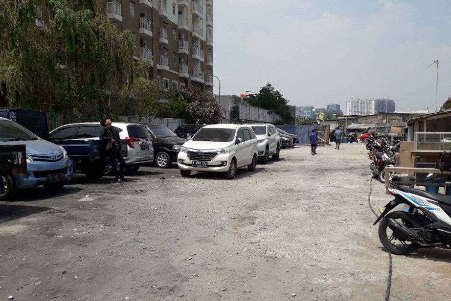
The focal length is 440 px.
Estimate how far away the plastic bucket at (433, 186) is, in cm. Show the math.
Edges: (433, 178), (433, 193)
Actual span ~ 28.8 cm
Span in pixels = 193 - 178 = 15 px
Depth = focal length * actual span / span in pixels = 440 * 28.8 / 15 = 844.8 cm
